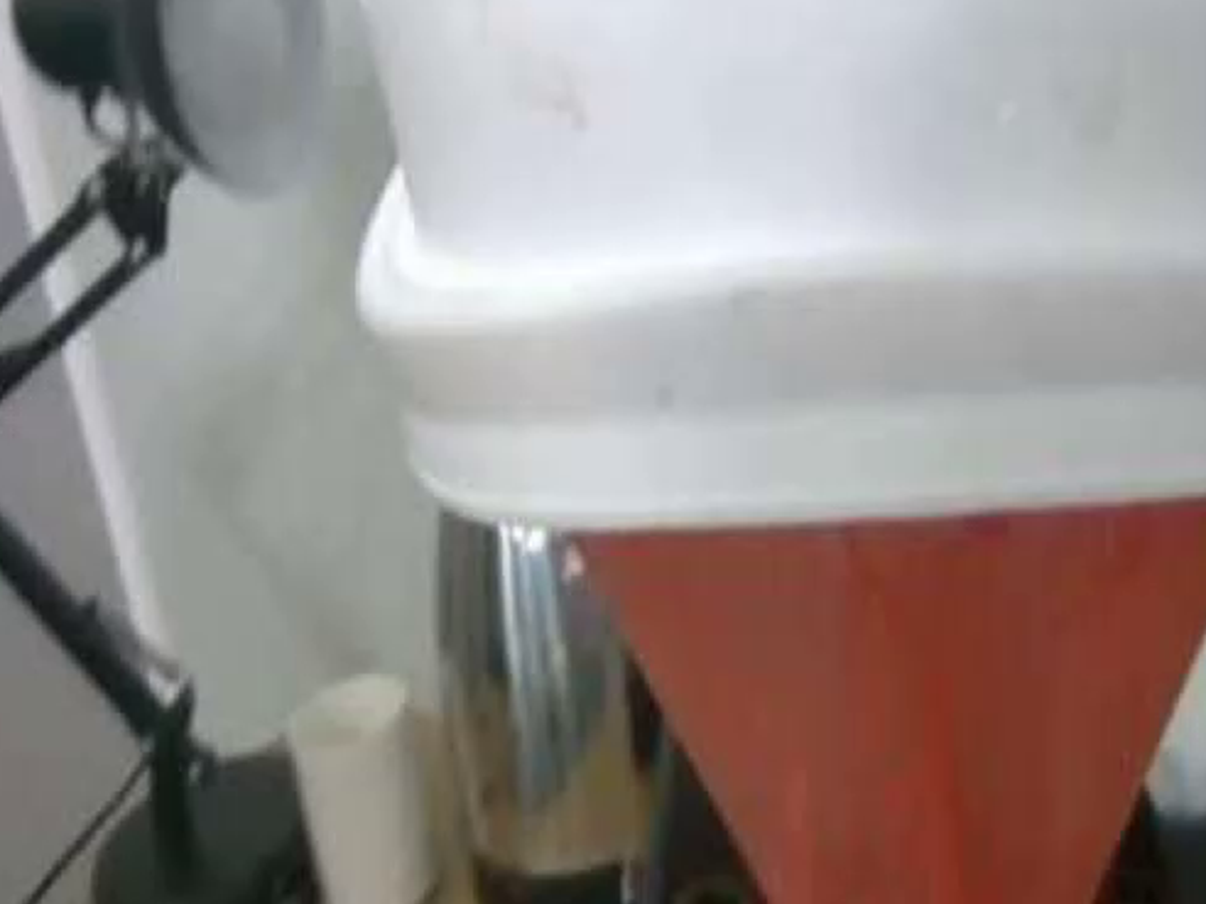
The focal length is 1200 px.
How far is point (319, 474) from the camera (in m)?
0.893
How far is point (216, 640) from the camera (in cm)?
104.4
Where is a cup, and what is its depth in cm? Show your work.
Pixel: (354, 765)
Edges: (304, 814), (421, 790)
Size in the image = √((421 − 304)² + (814 − 790)²) = 119 px
True size ≈ 6.8 cm
Distance = focal length × true size ÷ size in the image = 1200 × 6.8 ÷ 119 = 68.6 cm
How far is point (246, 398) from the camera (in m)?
0.911
